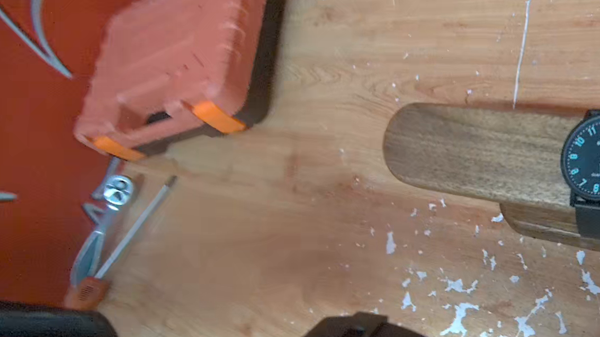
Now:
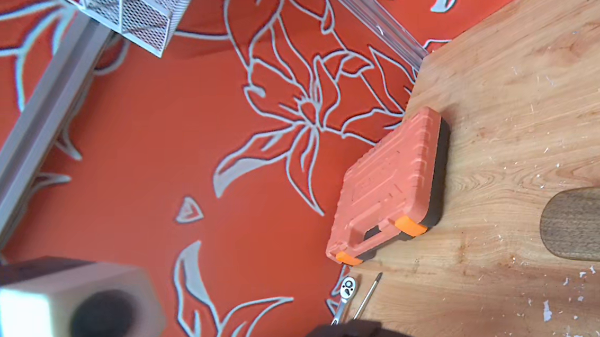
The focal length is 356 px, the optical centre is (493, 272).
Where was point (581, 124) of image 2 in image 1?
[447, 34]
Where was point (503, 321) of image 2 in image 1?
[340, 250]
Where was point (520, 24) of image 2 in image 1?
out of view
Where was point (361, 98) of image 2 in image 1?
out of view
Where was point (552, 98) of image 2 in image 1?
out of view
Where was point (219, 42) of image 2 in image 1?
out of view
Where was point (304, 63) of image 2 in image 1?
out of view
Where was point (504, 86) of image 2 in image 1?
out of view
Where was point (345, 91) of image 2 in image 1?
out of view
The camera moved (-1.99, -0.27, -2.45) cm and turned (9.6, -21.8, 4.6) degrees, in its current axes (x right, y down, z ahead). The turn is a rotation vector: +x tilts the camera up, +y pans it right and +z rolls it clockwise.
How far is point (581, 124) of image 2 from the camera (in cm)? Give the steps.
In image 1: (447, 34)
Lens distortion: small, but non-square pixels can throw off triangulation
Depth: about 40.4 cm
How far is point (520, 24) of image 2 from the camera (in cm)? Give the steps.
In image 1: out of view, so can't triangulate
Depth: about 56.3 cm
